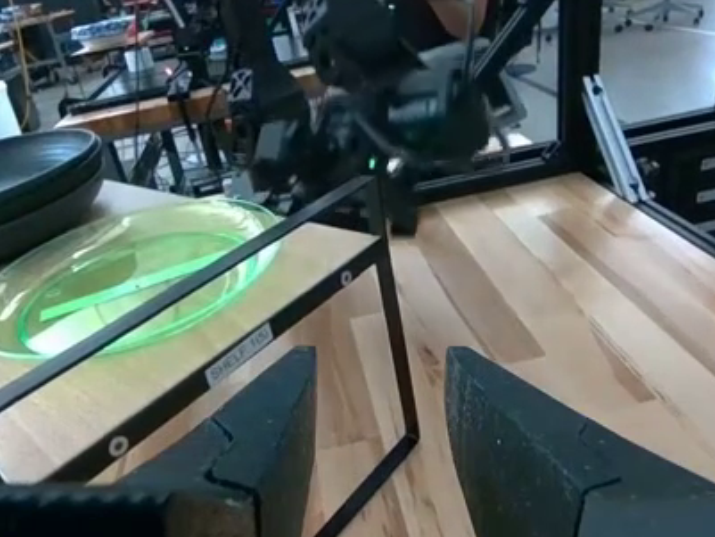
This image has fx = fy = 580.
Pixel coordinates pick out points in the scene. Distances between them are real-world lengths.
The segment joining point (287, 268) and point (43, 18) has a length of 211.3 inches.
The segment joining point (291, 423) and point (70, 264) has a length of 11.9 inches.
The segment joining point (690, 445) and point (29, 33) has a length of 219.8 inches.
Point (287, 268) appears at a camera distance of 11.6 inches.
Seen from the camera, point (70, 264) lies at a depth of 13.0 inches.
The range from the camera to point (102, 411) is 8.4 inches.
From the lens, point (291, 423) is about 2.9 inches away.
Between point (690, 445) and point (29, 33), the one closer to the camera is point (690, 445).
